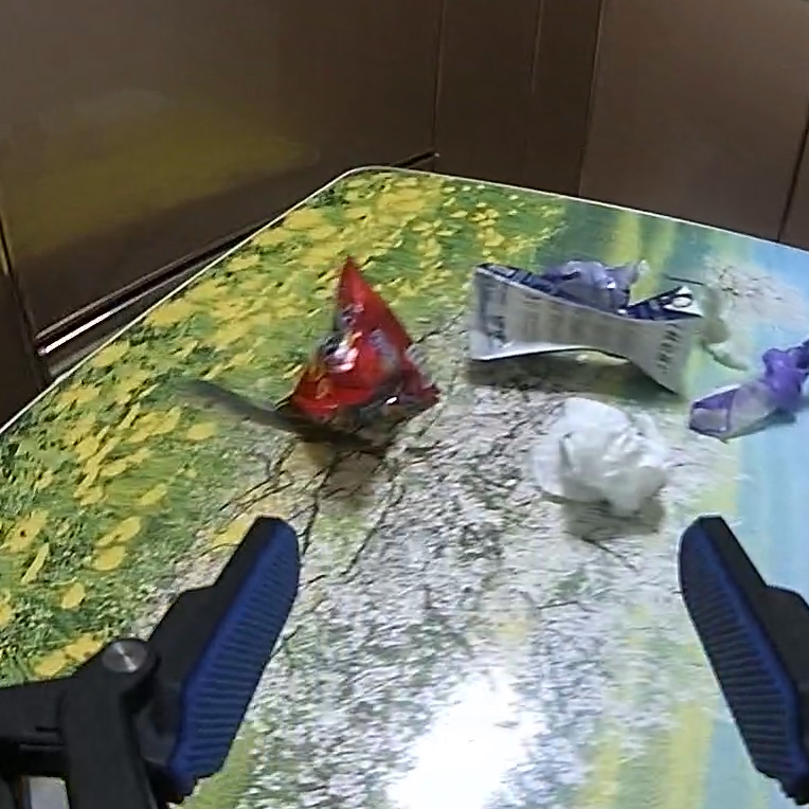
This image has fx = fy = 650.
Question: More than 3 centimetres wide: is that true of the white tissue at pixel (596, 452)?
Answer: yep

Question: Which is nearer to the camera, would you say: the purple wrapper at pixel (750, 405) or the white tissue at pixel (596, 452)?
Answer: The white tissue sits closer.

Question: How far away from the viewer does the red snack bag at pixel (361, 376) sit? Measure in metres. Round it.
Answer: About 0.27 metres.

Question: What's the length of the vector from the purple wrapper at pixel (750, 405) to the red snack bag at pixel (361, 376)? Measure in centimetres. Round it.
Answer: ~21 centimetres

